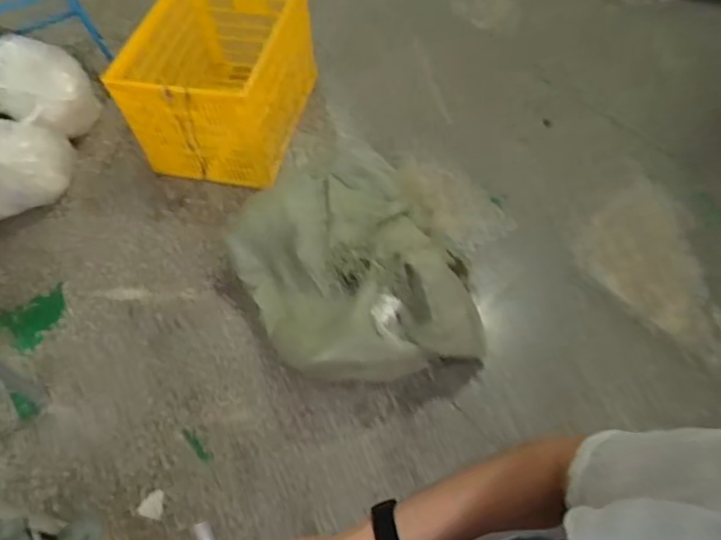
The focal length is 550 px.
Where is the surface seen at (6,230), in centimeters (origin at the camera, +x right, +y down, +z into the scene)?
(-125.3, -13.8, 192.8)

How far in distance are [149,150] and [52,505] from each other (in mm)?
1175

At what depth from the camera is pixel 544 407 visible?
57.16 inches

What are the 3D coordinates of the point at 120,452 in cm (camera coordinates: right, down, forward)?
(-64.9, 49.4, 147.5)

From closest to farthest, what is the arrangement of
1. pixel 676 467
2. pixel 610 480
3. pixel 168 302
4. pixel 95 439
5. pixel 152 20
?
pixel 676 467 < pixel 610 480 < pixel 95 439 < pixel 168 302 < pixel 152 20

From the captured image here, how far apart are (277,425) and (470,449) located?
1.712 ft

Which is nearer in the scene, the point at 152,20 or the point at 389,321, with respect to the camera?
the point at 389,321

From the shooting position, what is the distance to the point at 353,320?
4.849 ft

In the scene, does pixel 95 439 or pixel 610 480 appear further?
pixel 95 439

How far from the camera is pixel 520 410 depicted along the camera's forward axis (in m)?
1.452

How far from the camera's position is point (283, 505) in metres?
1.367

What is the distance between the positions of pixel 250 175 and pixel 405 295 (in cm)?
90.4

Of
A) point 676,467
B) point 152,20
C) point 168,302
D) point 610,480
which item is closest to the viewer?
point 676,467

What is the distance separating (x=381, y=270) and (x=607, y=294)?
716 millimetres

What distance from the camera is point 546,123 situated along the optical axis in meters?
2.154

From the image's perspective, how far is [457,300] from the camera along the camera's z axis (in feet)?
4.862

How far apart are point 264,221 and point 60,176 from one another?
36.19 inches

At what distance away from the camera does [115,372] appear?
160.4cm

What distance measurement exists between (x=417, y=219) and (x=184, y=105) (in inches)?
33.40

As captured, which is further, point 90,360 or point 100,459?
point 90,360

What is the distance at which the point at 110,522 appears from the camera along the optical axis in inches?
53.64

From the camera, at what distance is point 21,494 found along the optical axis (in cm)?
143.4

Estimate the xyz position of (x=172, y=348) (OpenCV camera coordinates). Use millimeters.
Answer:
(-568, 238, 1648)
